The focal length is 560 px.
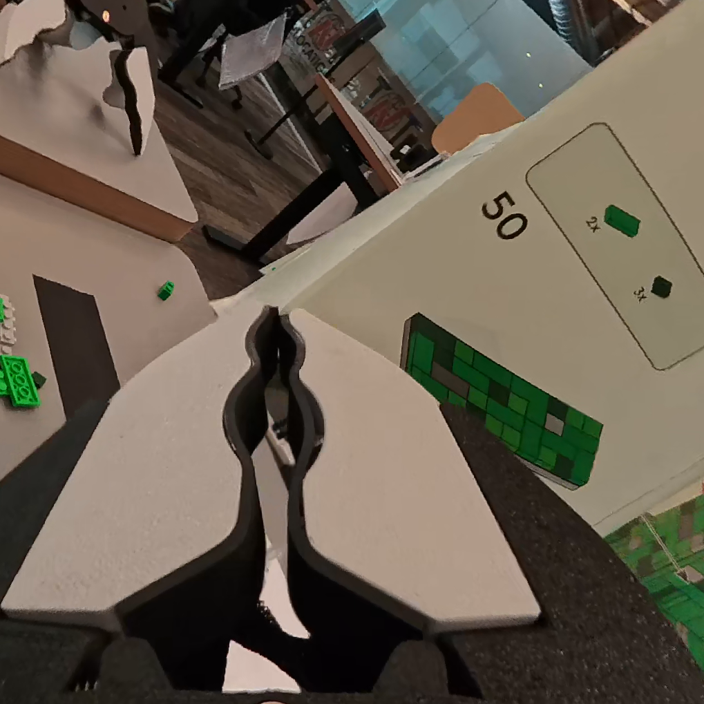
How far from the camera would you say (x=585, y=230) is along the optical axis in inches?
4.99

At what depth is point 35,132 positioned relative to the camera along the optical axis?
399 millimetres

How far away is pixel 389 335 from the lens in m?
0.132

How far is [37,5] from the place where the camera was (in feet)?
1.313

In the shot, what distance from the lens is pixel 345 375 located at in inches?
4.04

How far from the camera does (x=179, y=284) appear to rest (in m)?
0.500

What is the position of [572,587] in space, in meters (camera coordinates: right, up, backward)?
(0.025, -0.028, -0.071)

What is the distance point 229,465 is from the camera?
0.080 m

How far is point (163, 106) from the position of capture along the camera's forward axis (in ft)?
8.820

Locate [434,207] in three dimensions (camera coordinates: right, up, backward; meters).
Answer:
(0.017, 0.032, -0.126)

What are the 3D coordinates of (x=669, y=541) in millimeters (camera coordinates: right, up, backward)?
(106, -66, -209)

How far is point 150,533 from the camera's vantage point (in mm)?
69
